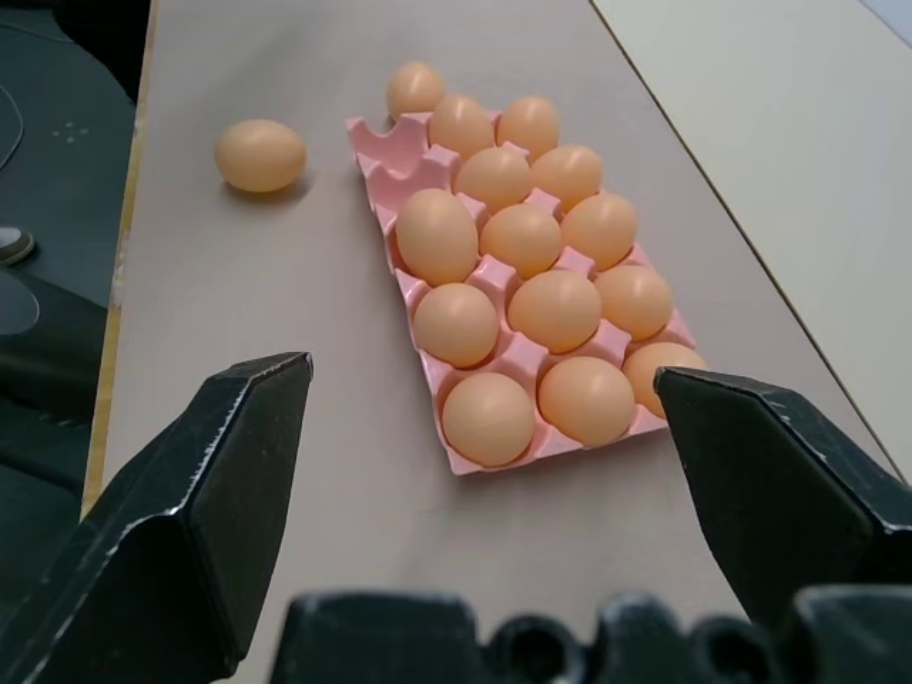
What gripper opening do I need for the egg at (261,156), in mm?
about 48 mm

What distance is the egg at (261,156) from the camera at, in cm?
about 30.4 cm

